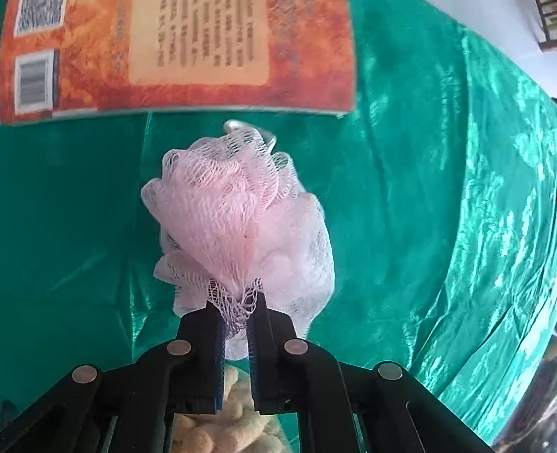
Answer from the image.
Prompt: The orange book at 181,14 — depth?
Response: 11.6 cm

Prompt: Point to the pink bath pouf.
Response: 240,222

